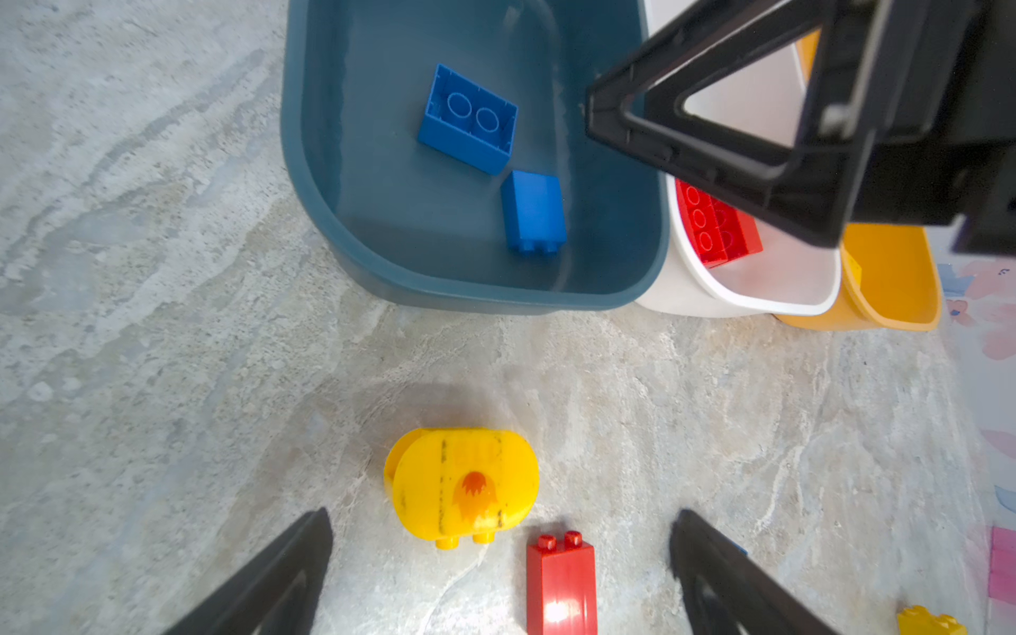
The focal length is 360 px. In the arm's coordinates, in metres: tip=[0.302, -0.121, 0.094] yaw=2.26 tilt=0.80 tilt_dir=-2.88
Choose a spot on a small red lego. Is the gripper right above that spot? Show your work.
Small red lego: pixel (559, 563)
Spot straight below the gripper: (443, 495)
Offset right in the image ≈ 0.063 m
Offset up in the image ≈ -0.037 m
Image right, in the arm's axes = (cos(yaw), sin(yaw)) = (cos(2.26), sin(2.26)) = (-0.636, 0.772)
Image up, in the arm's axes = (-sin(yaw), cos(yaw)) = (-0.772, -0.636)
Move = offset right × image right + offset up × image up = 0.063 × (-0.636, 0.772) + (-0.037) × (-0.772, -0.636) = (-0.012, 0.072) m
Target = tip + move = (0.302, -0.121) + (-0.012, 0.072) = (0.290, -0.049) m
Distance to move = √((-0.012)² + 0.072²) = 0.073 m
Lined up (within 0.02 m)? 0.073 ≥ 0.02, so no
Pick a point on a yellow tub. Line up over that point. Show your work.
Yellow tub: pixel (890, 296)
Spot straight below the gripper: (443, 495)
Offset right in the image ≈ 0.415 m
Offset up in the image ≈ 0.130 m
Image right, in the arm's axes = (cos(yaw), sin(yaw)) = (cos(2.26), sin(2.26)) = (-0.636, 0.772)
Image up, in the arm's axes = (-sin(yaw), cos(yaw)) = (-0.772, -0.636)
Move = offset right × image right + offset up × image up = 0.415 × (-0.636, 0.772) + 0.130 × (-0.772, -0.636) = (-0.364, 0.238) m
Target = tip + move = (0.302, -0.121) + (-0.364, 0.238) = (-0.062, 0.117) m
Distance to move = √((-0.364)² + 0.238²) = 0.435 m
Lined up to begin with (within 0.02 m)? 0.435 ≥ 0.02, so no
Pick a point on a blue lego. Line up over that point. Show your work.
Blue lego: pixel (467, 126)
Spot straight below the gripper: (443, 495)
Offset right in the image ≈ 0.008 m
Offset up in the image ≈ 0.168 m
Image right, in the arm's axes = (cos(yaw), sin(yaw)) = (cos(2.26), sin(2.26)) = (-0.636, 0.772)
Image up, in the arm's axes = (-sin(yaw), cos(yaw)) = (-0.772, -0.636)
Move = offset right × image right + offset up × image up = 0.008 × (-0.636, 0.772) + 0.168 × (-0.772, -0.636) = (-0.135, -0.101) m
Target = tip + move = (0.302, -0.121) + (-0.135, -0.101) = (0.167, -0.222) m
Distance to move = √((-0.135)² + (-0.101)²) = 0.169 m
Lined up to begin with (within 0.02 m)? 0.169 ≥ 0.02, so no
